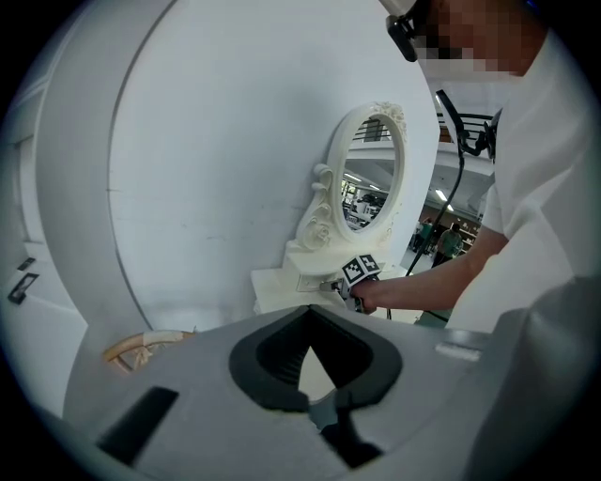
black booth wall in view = nope
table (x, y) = (x=283, y=287)
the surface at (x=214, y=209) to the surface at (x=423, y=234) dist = 756 cm
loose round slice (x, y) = not in this picture
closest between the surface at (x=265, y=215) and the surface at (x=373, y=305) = the surface at (x=373, y=305)
